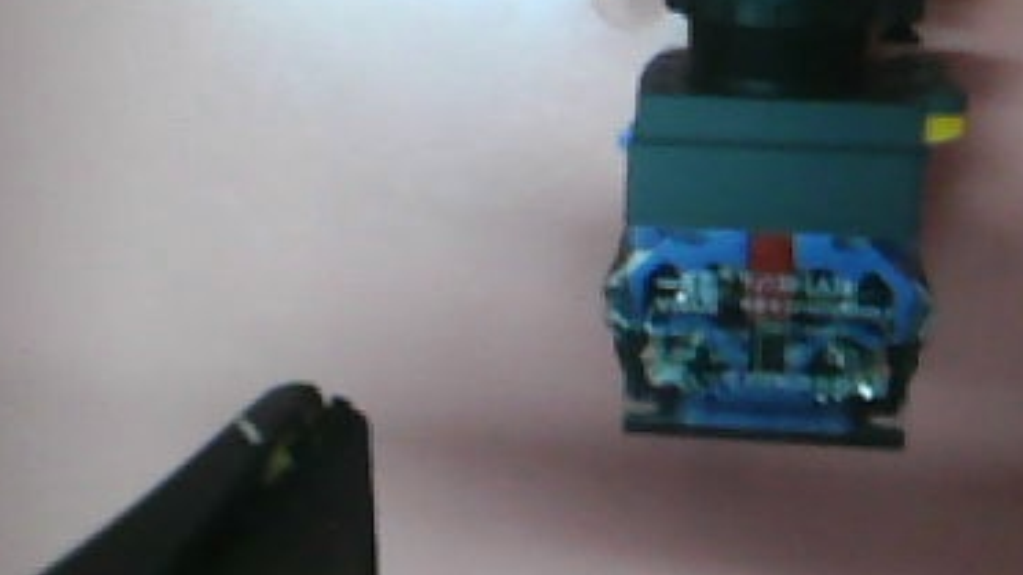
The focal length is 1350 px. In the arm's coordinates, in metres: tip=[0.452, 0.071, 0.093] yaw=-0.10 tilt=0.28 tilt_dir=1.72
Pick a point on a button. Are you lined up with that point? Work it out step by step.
Button: at (774, 138)
Where the gripper would land: (741, 363)
Offset right in the picture ≈ 0.003 m
Offset up in the picture ≈ 0.025 m
Picture right, in the arm's axes = (cos(yaw), sin(yaw)) = (cos(-0.10), sin(-0.10)) = (0.995, -0.100)
Picture up, in the arm's axes = (-sin(yaw), cos(yaw)) = (0.100, 0.995)
Move = offset right × picture right + offset up × picture up = 0.003 × (0.995, -0.100) + 0.025 × (0.100, 0.995) = (0.005, 0.025) m
Goal = tip + move = (0.452, 0.071) + (0.005, 0.025) = (0.457, 0.096) m
Length of the move = √(0.005² + 0.025²) = 0.025 m
Lined up (within 0.02 m)? 0.025 ≥ 0.02, so no
